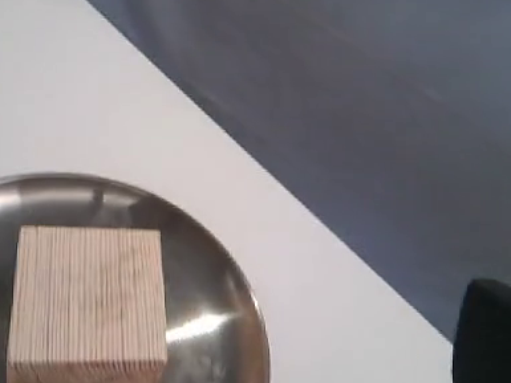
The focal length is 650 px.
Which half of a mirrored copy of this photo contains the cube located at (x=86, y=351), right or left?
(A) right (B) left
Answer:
A
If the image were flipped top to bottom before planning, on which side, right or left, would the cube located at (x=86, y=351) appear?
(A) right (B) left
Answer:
B
